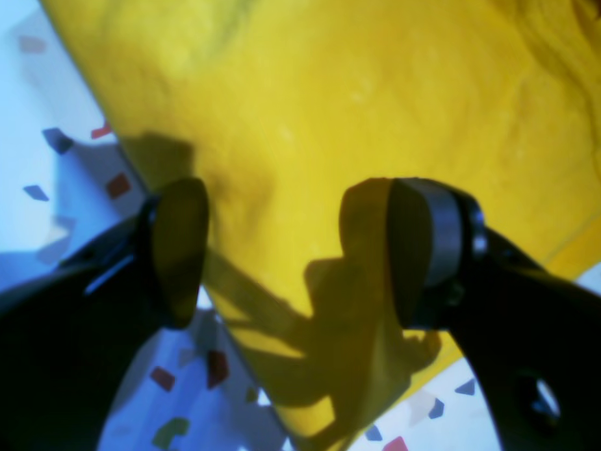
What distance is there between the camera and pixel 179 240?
9.3cm

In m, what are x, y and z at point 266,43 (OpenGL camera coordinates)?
(-0.013, 0.072, -0.139)

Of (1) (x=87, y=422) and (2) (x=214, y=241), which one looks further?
(2) (x=214, y=241)

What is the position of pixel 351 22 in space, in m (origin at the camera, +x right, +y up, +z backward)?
(0.021, 0.083, -0.144)

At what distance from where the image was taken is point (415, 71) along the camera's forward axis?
0.485 ft

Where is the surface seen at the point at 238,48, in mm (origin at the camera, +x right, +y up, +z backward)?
(-24, 68, -137)

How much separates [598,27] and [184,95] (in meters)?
0.196

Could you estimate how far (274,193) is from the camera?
0.440ft

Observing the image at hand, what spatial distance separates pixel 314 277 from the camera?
0.134m

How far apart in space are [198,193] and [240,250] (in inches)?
1.26

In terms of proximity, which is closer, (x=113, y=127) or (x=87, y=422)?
(x=87, y=422)

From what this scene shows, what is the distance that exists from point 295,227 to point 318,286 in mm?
24

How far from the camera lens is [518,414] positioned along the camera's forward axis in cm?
6.7

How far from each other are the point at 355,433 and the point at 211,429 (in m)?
0.055

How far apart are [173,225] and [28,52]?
0.319 feet

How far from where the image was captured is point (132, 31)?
0.424 ft

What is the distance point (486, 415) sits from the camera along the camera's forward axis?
14.7 cm

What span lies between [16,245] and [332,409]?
0.127m

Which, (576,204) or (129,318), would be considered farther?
(576,204)

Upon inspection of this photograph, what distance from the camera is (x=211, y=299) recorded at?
0.131 metres

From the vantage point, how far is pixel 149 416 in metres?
0.125
